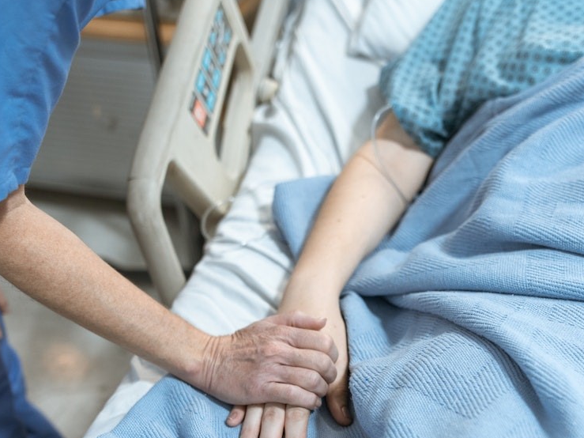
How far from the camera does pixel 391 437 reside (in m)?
0.68

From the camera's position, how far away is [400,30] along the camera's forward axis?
1463 millimetres

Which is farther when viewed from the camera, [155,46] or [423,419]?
[155,46]

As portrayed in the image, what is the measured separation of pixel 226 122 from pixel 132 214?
0.49m

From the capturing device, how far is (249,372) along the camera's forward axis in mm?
842

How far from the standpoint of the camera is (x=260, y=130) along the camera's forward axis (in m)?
1.46

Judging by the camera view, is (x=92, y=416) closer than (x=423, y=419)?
No

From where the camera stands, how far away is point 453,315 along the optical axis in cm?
80

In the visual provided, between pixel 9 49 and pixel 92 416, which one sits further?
pixel 92 416

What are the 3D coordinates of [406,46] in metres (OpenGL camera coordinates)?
(0.24, 0.37, -1.47)

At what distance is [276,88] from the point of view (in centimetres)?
154

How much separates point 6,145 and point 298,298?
19.0 inches

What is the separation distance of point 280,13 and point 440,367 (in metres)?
1.11

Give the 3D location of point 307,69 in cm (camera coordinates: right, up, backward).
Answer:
(3, 32, -149)

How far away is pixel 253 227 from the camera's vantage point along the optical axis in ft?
4.01

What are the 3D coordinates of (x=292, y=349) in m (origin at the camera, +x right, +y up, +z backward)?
(0.00, -0.16, -0.84)

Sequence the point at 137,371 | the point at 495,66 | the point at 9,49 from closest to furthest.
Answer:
the point at 9,49 < the point at 137,371 < the point at 495,66

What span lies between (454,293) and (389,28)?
31.5 inches

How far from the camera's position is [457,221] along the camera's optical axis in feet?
3.38

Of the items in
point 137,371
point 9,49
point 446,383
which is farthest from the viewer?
point 137,371

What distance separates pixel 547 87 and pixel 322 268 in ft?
1.48

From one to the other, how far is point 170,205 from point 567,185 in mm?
1568

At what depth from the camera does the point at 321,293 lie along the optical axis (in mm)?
983
